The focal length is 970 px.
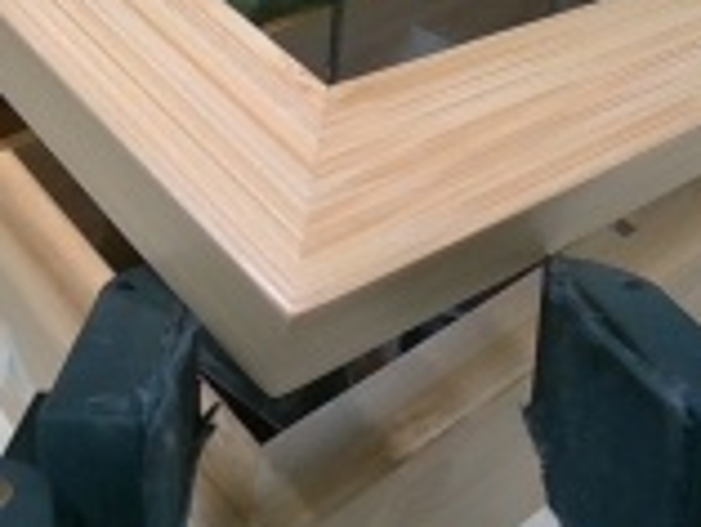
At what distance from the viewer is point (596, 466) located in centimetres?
8.5

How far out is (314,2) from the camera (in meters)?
0.180

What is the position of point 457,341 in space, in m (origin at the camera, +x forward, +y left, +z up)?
(0.115, -0.012, -0.009)

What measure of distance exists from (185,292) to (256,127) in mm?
18

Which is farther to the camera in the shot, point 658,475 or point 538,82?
point 538,82

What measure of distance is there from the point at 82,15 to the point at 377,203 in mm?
42

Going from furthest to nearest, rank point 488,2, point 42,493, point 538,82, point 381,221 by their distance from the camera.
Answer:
point 488,2 > point 538,82 > point 381,221 > point 42,493

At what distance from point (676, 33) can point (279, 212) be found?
0.237ft

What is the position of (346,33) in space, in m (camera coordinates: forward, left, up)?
(0.188, 0.001, 0.044)

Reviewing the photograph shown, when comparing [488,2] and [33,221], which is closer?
[33,221]

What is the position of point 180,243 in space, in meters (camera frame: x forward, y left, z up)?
(0.088, 0.016, 0.002)

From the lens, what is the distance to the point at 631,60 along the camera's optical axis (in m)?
0.122

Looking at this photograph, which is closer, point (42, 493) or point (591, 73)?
point (42, 493)

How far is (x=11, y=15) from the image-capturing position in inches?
4.08

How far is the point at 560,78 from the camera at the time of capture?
0.114m

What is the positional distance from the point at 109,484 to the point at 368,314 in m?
0.027

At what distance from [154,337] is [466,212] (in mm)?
31

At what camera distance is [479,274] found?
9.5cm

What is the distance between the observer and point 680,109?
0.113 m

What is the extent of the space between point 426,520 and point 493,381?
33mm

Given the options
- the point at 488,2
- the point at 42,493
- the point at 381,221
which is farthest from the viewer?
the point at 488,2

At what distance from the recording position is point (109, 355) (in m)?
0.079

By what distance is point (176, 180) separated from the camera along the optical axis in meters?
0.087
